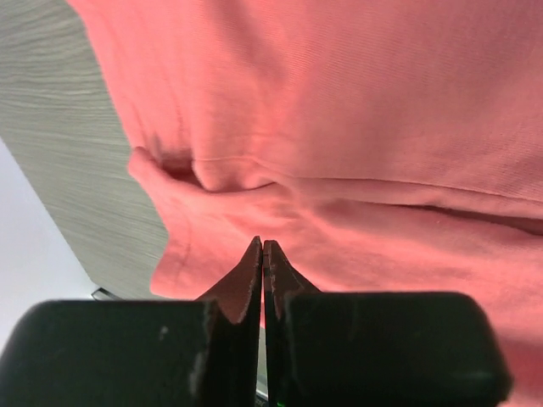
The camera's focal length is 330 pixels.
### Figure out whether the spot at pixel (248, 14) or the spot at pixel (232, 254) is nearer the camera. Answer in a sentence.
The spot at pixel (248, 14) is closer to the camera.

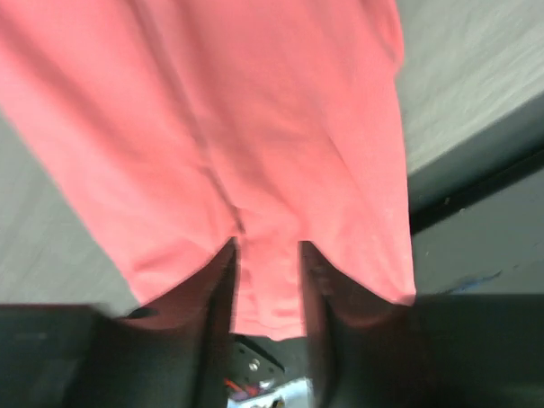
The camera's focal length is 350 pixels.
### Figure out whether the spot at pixel (233, 34) or the spot at pixel (7, 270) is nearer the camera. Answer in a sentence.
The spot at pixel (233, 34) is closer to the camera.

